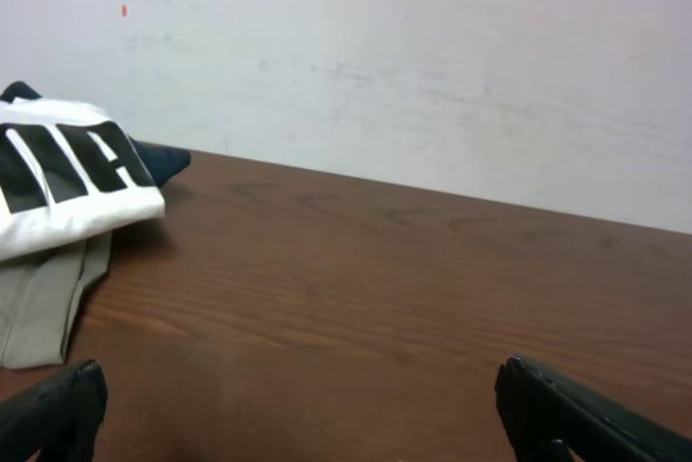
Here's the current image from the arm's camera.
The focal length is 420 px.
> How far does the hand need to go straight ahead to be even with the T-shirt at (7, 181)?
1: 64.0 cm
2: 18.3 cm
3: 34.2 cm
2
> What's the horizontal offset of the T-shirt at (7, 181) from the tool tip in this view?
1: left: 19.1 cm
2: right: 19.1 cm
1
